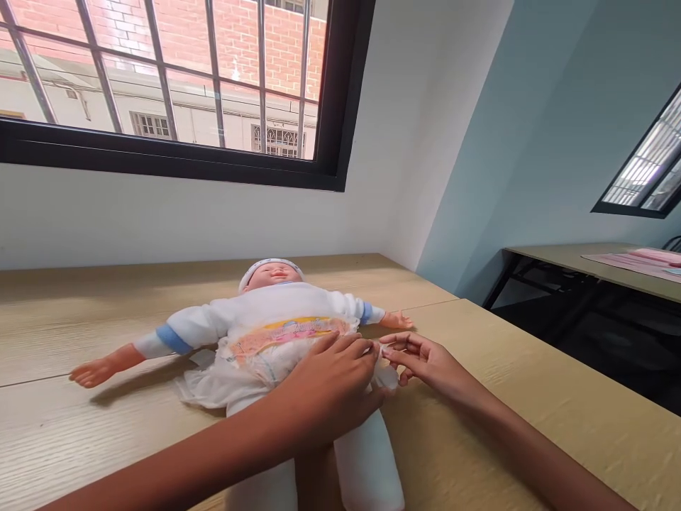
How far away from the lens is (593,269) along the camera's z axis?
1.358m

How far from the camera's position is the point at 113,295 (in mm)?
525

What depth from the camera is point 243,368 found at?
0.784 ft

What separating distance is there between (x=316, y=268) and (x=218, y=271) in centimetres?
35.6

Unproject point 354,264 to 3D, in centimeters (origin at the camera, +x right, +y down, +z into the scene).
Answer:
(4.5, 4.0, 75.1)

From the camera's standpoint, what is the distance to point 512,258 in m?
1.280

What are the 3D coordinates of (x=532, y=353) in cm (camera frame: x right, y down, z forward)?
(34.7, 23.5, 40.6)

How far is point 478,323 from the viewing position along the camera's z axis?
482 mm

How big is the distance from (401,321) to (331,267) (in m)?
0.353

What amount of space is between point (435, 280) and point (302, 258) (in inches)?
18.57

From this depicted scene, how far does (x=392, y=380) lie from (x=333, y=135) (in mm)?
732

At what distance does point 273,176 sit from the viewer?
2.121 ft

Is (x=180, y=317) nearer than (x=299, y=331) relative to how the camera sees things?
No

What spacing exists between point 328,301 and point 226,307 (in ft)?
0.510

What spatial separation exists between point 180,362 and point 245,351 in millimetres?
159

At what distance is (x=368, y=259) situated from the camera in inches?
31.00

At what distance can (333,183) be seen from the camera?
69.1 centimetres

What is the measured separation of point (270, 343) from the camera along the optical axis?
25.8cm

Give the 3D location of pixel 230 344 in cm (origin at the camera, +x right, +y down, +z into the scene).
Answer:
(-12.4, 13.5, 27.2)
